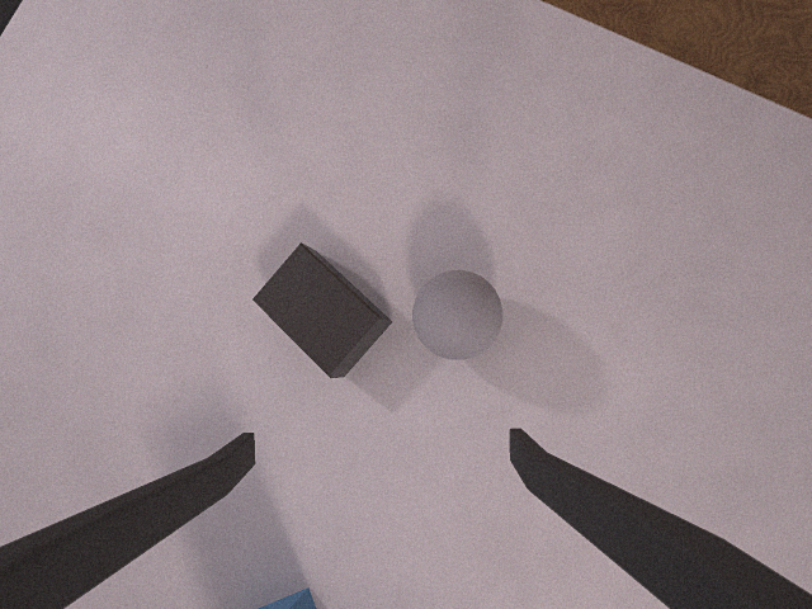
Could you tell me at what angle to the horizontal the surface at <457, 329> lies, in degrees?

23°.

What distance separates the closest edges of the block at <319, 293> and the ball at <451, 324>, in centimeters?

1.5cm.

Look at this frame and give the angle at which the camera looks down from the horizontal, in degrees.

76°.

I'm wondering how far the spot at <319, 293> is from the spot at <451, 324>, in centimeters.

7.4cm.

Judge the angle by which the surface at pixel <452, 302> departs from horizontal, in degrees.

10°.

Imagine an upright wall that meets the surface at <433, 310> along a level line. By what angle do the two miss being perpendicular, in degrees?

24°.

